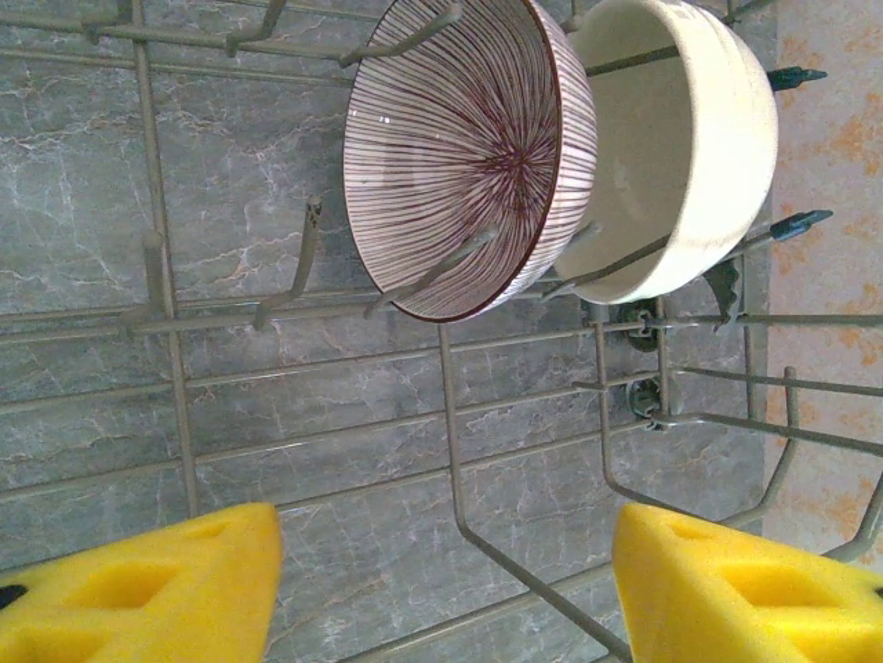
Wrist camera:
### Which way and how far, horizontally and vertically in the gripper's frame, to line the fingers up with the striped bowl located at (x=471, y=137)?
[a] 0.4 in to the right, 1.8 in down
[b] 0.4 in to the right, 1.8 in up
b

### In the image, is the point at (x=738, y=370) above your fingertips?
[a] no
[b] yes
b

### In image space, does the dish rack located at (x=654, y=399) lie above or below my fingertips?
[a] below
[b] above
b

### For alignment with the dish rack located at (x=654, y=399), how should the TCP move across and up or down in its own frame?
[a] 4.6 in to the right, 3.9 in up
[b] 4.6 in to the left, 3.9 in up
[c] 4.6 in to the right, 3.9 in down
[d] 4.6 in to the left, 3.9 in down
c

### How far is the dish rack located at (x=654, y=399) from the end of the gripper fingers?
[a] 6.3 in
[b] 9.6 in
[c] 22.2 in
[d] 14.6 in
b

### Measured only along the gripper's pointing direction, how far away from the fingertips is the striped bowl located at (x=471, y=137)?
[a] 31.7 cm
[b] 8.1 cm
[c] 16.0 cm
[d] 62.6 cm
c

